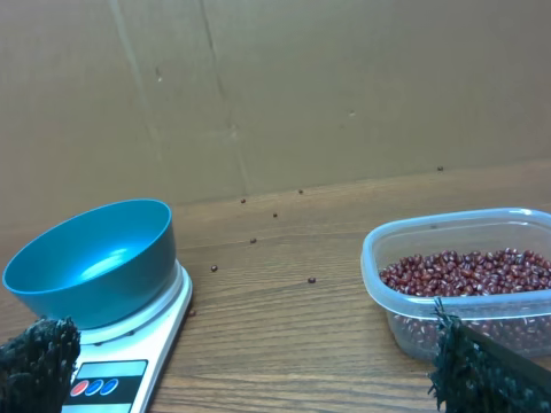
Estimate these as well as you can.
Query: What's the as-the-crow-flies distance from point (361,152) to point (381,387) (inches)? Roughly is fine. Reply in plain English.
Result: From point (361,152) to point (381,387) it is 15 in.
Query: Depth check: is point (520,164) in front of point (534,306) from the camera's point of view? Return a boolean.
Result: false
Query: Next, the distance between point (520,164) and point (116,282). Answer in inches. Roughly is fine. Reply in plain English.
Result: Taking depth into account, point (520,164) and point (116,282) are 22 in apart.
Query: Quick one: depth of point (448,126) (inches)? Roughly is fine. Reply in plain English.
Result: The estimated depth of point (448,126) from the camera is 22 in.
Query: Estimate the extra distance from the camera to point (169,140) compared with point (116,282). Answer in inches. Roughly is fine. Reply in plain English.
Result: Compared with point (116,282), point (169,140) is farther from the lens by 12 in.
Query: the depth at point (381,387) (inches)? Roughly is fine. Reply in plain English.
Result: Point (381,387) lies at roughly 11 in from the camera.
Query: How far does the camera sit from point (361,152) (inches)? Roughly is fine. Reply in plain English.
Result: The image puts point (361,152) at a depth of 24 in.
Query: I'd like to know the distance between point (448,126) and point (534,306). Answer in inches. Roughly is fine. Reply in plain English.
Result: A string stretched from point (448,126) to point (534,306) would measure 15 in.
